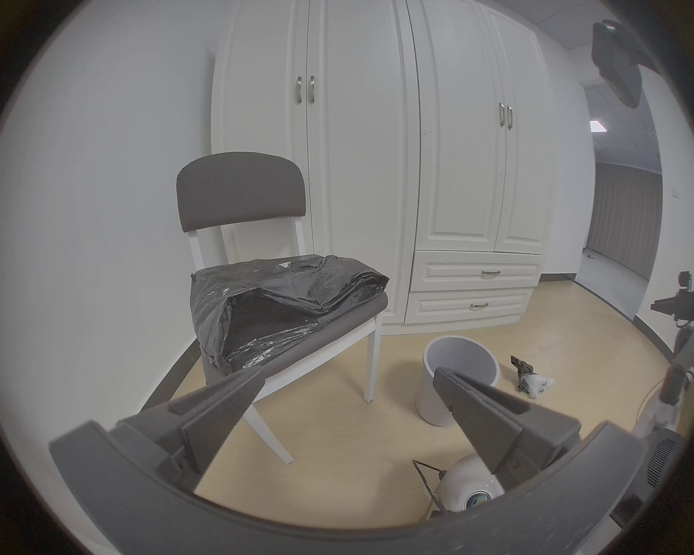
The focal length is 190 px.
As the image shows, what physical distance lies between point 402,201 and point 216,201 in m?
0.601

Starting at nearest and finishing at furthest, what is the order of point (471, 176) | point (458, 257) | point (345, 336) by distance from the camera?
point (345, 336), point (471, 176), point (458, 257)

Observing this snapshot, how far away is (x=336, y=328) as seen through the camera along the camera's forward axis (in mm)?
315

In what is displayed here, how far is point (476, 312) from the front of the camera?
84.8 centimetres

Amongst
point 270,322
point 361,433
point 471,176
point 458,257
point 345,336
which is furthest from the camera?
point 458,257

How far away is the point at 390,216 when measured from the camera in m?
0.668

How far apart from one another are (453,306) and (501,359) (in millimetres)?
356

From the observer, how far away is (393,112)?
50.8 centimetres

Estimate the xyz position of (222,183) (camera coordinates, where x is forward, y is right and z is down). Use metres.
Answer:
(0.412, -0.331, -0.251)

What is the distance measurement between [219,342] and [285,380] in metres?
0.140

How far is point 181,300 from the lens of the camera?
0.672 metres

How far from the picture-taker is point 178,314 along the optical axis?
64.9 cm

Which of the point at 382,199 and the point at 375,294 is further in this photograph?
the point at 382,199

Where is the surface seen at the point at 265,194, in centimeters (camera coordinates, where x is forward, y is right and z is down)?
(50.3, -24.1, -24.7)

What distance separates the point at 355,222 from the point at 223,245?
1.924ft

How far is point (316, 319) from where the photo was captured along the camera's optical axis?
0.955 feet

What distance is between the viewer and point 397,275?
768mm

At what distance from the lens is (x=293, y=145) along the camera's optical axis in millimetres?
561

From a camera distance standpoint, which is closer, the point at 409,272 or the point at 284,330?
the point at 284,330

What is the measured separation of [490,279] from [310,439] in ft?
3.233

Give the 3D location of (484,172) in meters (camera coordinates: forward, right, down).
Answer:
(0.577, 0.548, -0.418)

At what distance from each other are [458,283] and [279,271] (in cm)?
74.4

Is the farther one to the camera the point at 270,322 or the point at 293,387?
the point at 293,387
